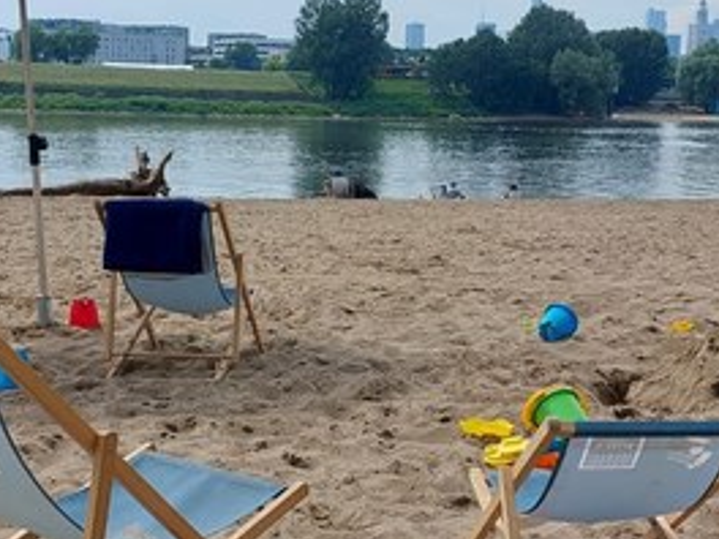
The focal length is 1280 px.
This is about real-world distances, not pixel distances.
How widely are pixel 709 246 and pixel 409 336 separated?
5.39m

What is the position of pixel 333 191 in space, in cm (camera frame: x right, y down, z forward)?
(-49, -144, 2385)

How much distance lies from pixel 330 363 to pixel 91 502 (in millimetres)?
3306

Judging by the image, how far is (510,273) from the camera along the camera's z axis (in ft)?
29.0

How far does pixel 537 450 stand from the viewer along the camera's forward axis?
2.82m

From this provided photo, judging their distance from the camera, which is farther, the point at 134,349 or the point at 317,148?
the point at 317,148

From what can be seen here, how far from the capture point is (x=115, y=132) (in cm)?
5495

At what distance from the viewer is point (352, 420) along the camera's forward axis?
479 centimetres

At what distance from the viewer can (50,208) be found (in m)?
14.1

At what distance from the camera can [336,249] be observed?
10270 mm

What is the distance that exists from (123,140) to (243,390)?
1774 inches

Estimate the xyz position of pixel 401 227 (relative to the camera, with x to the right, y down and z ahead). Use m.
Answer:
(0.41, -0.41, 12.56)

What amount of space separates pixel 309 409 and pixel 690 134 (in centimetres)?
7028

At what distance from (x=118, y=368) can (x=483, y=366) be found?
160 centimetres

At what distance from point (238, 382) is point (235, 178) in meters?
29.2

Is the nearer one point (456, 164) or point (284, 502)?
point (284, 502)

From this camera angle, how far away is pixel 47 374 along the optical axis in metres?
5.47

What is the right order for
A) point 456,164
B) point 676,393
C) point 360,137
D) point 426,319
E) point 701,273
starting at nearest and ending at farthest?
point 676,393 → point 426,319 → point 701,273 → point 456,164 → point 360,137

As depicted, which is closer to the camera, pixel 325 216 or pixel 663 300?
pixel 663 300

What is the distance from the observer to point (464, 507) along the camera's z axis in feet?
12.6

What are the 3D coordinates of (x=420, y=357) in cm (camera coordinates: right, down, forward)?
(28, 40, 584)

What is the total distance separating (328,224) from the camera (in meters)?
13.0

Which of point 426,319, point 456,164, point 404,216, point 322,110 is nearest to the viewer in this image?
point 426,319
